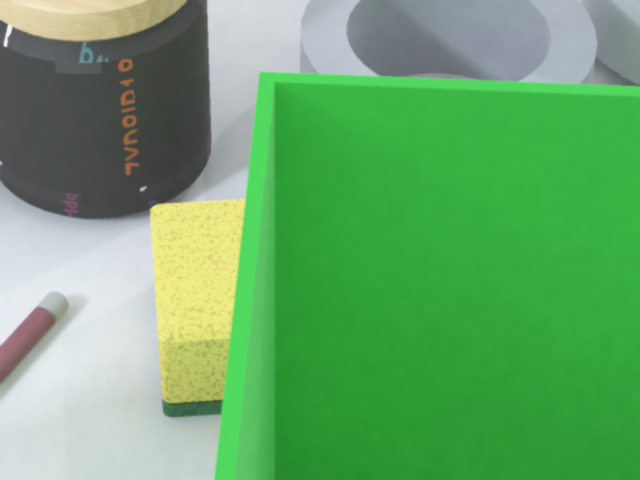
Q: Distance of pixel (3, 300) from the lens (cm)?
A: Maybe 64.5 centimeters.
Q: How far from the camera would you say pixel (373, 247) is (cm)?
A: 49.8 centimeters from the camera.
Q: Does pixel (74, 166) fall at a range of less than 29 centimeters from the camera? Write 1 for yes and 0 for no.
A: 0
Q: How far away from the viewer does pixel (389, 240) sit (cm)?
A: Roughly 49.6 centimeters.
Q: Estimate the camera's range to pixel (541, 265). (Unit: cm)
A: 50.0 centimeters.
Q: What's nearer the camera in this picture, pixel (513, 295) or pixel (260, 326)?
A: Pixel (260, 326) is nearer the lens.
